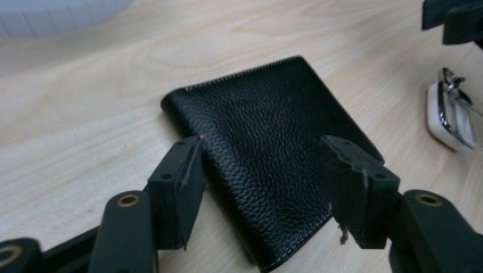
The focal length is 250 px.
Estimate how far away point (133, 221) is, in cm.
5.7
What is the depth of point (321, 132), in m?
0.153
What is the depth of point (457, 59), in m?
0.321
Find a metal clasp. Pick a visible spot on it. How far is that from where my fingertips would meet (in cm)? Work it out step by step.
Where the fingertips would meet: at (262, 152), depth: about 11.4 cm
Metal clasp: at (453, 114), depth: about 21.9 cm
Forward = object depth - fingertip depth = 21.9 - 11.4 = 10.5 cm
Right of the fingertips: about 18.0 cm
Down from the fingertips: about -2.7 cm
Distance = sqrt(forward^2 + right^2 + down^2) = sqrt(10.5^2 + 18.0^2 + (-2.7)^2) = 21.0 cm
